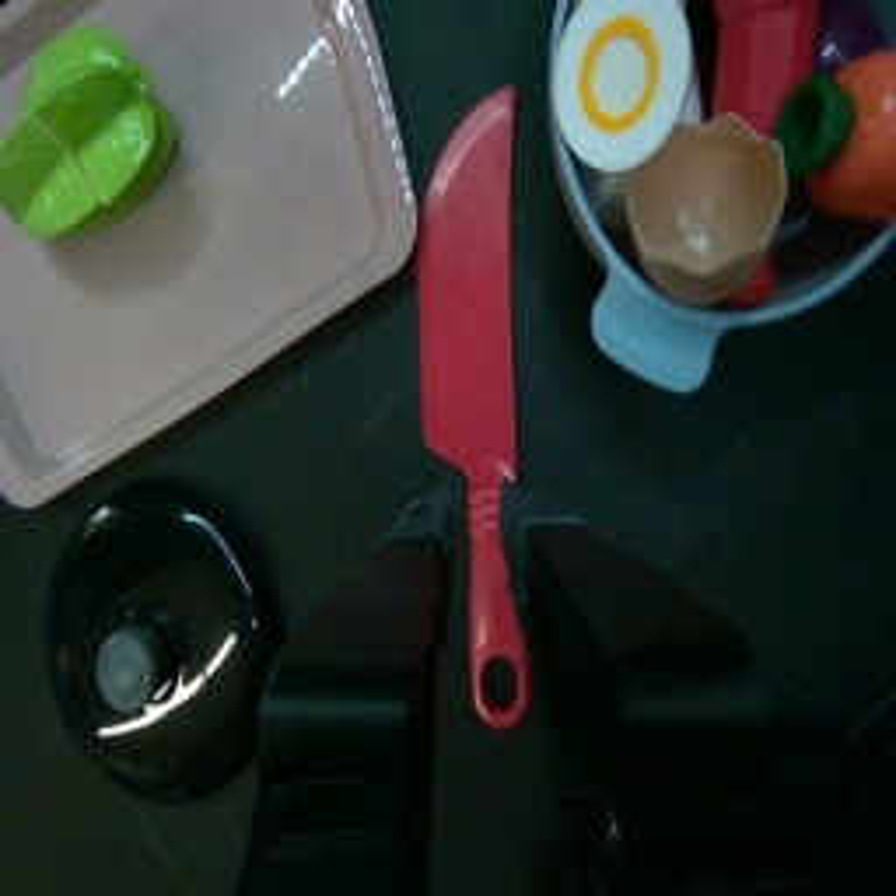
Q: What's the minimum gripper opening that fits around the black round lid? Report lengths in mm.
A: ~103 mm
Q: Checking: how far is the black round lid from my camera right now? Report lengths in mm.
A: ~236 mm
